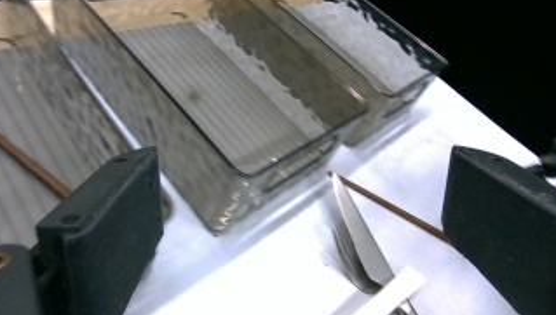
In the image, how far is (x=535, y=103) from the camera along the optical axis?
0.853 meters

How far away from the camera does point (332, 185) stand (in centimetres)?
35.8

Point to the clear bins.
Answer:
[253,96]

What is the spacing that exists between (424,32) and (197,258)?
917mm

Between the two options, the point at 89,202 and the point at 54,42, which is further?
the point at 54,42

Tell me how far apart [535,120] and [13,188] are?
0.992 metres

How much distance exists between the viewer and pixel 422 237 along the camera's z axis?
0.357 m

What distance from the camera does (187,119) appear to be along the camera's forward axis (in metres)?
0.242

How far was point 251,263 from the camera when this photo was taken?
0.915 feet

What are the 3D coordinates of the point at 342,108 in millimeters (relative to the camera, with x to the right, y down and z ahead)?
(58, -44, 339)

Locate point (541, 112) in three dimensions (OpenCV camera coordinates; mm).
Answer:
(595, -103, 852)

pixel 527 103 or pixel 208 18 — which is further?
pixel 527 103

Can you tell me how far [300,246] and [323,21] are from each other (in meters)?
0.351

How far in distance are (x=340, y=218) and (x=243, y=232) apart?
0.304ft

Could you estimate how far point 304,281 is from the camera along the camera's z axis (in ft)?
0.937

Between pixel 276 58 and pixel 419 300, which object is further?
pixel 276 58

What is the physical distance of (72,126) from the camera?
274 millimetres

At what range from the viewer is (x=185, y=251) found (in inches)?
10.48
